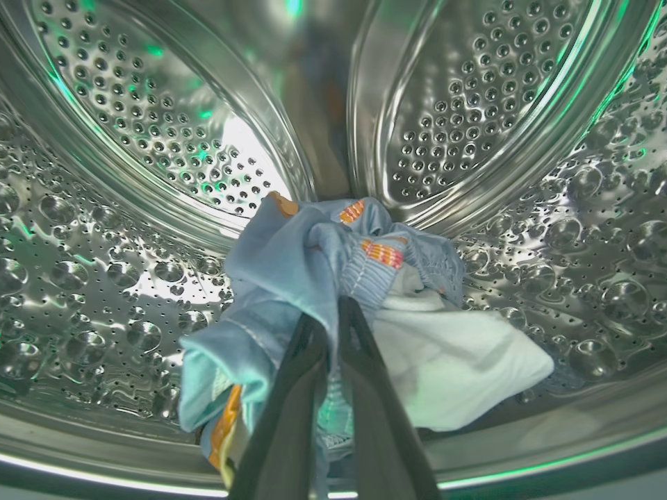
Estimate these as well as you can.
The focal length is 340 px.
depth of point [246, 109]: 0.32m
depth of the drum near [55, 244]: 0.28m
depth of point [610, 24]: 0.26m
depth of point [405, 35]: 0.28m
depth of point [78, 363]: 0.25m
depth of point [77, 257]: 0.29m
